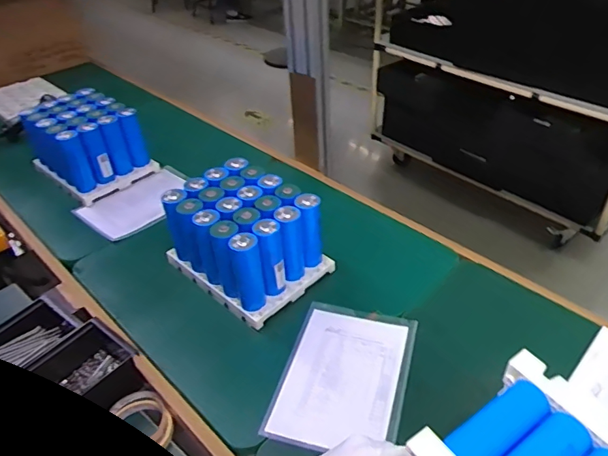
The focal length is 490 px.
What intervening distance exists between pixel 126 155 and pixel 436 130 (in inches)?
67.10

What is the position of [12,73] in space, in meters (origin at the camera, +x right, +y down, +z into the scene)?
(-0.930, -0.494, 1.624)

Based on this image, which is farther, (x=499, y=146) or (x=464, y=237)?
(x=464, y=237)

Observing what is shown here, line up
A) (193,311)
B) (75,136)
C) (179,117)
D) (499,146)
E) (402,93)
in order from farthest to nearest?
(402,93) > (499,146) > (179,117) > (75,136) > (193,311)

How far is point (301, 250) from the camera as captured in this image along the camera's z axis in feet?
2.58

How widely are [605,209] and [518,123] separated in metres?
0.49

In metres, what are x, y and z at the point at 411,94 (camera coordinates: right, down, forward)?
(0.532, -0.658, 2.404)

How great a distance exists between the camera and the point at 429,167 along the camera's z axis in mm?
2552

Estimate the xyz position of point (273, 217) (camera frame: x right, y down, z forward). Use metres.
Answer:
(-0.045, -0.016, 0.736)

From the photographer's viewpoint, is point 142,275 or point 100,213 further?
point 100,213

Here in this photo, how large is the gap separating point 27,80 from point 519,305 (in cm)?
170.8

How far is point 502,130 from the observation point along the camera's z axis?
2.12m

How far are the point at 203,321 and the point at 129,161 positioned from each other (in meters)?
0.48

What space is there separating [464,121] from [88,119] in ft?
5.65

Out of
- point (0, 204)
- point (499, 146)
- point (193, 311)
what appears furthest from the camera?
point (499, 146)

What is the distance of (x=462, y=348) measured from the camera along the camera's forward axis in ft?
2.48

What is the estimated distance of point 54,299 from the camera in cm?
84.6

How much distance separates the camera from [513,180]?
7.200 feet

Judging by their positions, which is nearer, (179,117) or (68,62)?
(179,117)

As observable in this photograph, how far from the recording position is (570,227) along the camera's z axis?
1.99 meters

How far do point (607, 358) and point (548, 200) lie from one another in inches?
61.81

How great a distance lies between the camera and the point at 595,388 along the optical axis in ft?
2.09

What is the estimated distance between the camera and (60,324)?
2.627 feet
